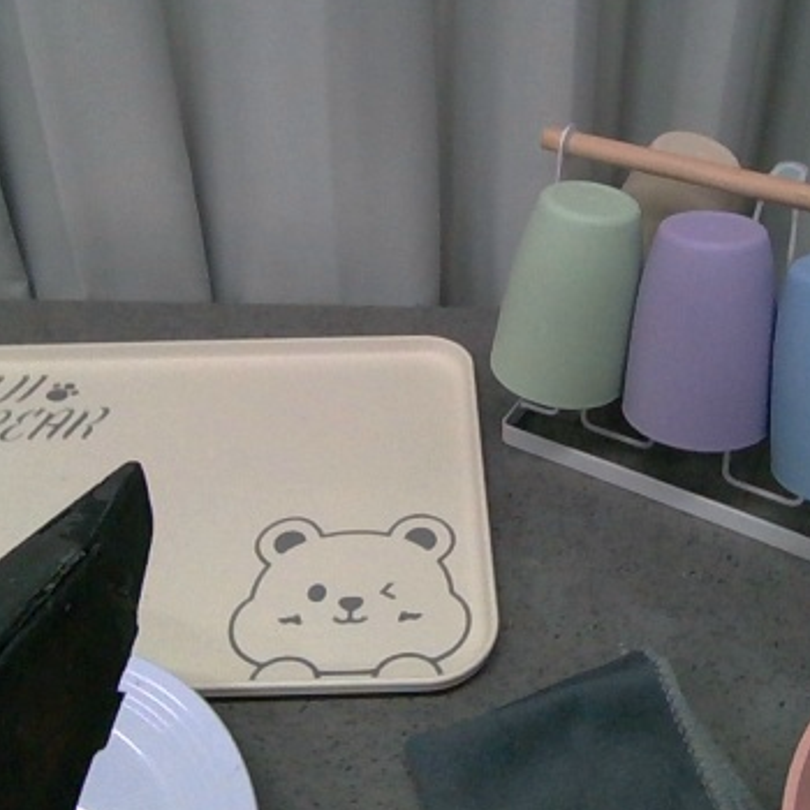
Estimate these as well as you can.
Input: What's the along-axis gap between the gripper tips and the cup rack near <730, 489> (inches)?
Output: 12.2
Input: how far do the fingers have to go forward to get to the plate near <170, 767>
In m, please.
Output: 0.139
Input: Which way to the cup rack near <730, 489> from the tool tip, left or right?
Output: right
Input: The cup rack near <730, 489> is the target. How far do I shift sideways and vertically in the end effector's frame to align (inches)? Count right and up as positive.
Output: [6.1, -11.3]
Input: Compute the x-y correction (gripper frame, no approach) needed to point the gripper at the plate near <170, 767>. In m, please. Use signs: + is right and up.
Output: [-0.113, -0.276]
